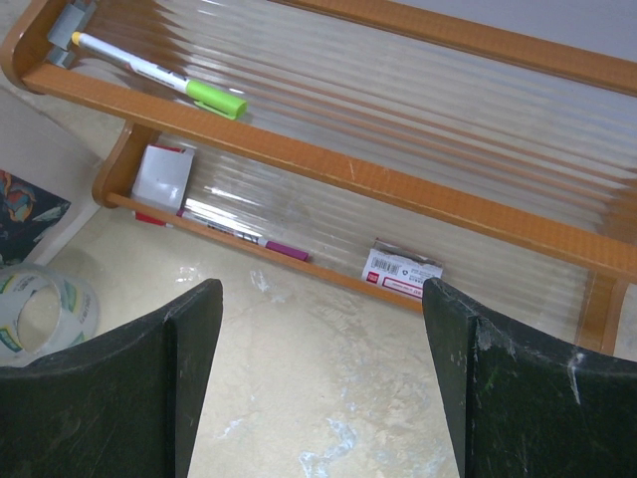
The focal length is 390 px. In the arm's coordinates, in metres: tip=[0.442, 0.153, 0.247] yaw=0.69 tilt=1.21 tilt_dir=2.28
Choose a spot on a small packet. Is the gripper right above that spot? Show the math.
Small packet: at (402, 272)
Where the gripper would land: (335, 336)
Error right in the picture ≈ 0.063 m
Error up in the picture ≈ 0.056 m
Picture right, in the arm's axes = (cos(yaw), sin(yaw)) = (cos(0.69), sin(0.69)) = (0.771, 0.637)
Picture up, in the arm's axes = (-sin(yaw), cos(yaw)) = (-0.637, 0.771)
Move = error right × picture right + error up × picture up = 0.063 × (0.771, 0.637) + 0.056 × (-0.637, 0.771) = (0.013, 0.083) m
New position = tip + move = (0.442, 0.153) + (0.013, 0.083) = (0.455, 0.236) m
Distance to move = √(0.013² + 0.083²) = 0.084 m
Lined up (within 0.02 m)? 0.084 ≥ 0.02, so no
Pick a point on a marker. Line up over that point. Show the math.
Marker: at (159, 80)
Where the gripper would land: (335, 336)
Error right in the picture ≈ -0.114 m
Error up in the picture ≈ 0.155 m
Picture right, in the arm's axes = (cos(yaw), sin(yaw)) = (cos(0.69), sin(0.69)) = (0.771, 0.637)
Picture up, in the arm's axes = (-sin(yaw), cos(yaw)) = (-0.637, 0.771)
Move = error right × picture right + error up × picture up = -0.114 × (0.771, 0.637) + 0.155 × (-0.637, 0.771) = (-0.187, 0.047) m
New position = tip + move = (0.442, 0.153) + (-0.187, 0.047) = (0.255, 0.200) m
Distance to move = √((-0.187)² + 0.047²) = 0.193 m
Lined up before the move (within 0.02 m)? 0.193 ≥ 0.02, so no
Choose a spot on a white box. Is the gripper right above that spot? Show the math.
White box: at (161, 176)
Where the gripper would land: (335, 336)
Error right in the picture ≈ -0.179 m
Error up in the picture ≈ 0.160 m
Picture right, in the arm's axes = (cos(yaw), sin(yaw)) = (cos(0.69), sin(0.69)) = (0.771, 0.637)
Picture up, in the arm's axes = (-sin(yaw), cos(yaw)) = (-0.637, 0.771)
Move = error right × picture right + error up × picture up = -0.179 × (0.771, 0.637) + 0.160 × (-0.637, 0.771) = (-0.240, 0.009) m
New position = tip + move = (0.442, 0.153) + (-0.240, 0.009) = (0.202, 0.162) m
Distance to move = √((-0.240)² + 0.009²) = 0.240 m
Lined up (within 0.02 m)? 0.240 ≥ 0.02, so no
